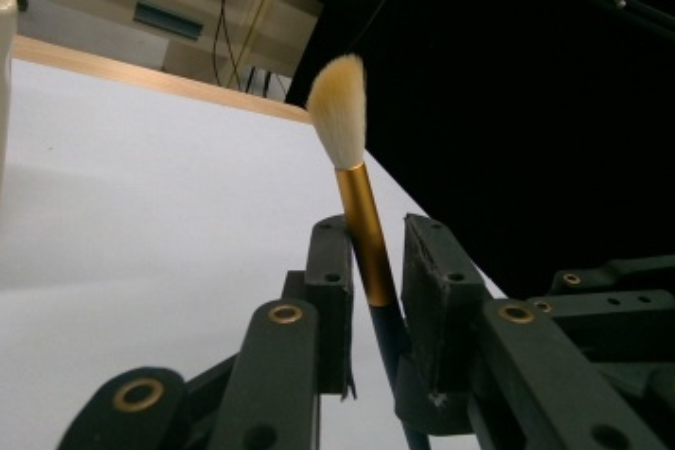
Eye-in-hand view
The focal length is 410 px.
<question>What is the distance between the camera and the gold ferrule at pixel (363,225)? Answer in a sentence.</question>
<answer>The estimated depth of the gold ferrule at pixel (363,225) from the camera is 3.1 inches.</answer>
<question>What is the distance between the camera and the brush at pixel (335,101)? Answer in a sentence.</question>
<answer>The estimated depth of the brush at pixel (335,101) from the camera is 3.0 inches.</answer>
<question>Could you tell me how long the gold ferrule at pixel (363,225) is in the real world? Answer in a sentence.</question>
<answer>The estimated length of the gold ferrule at pixel (363,225) is 1.3 inches.</answer>
